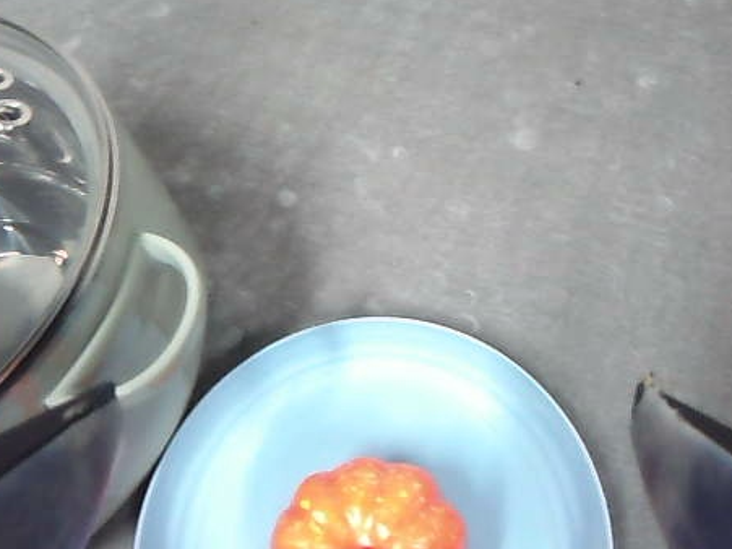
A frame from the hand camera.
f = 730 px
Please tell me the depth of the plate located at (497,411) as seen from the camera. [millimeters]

The camera is 348 mm from the plate located at (497,411).

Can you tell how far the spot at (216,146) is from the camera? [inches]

It's roughly 18 in from the lens.

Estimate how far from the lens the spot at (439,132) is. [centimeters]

Close to 44 cm.

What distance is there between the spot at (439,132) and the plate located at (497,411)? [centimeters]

18 cm

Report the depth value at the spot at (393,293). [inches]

Approximately 15 in.

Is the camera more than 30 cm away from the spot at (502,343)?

Yes

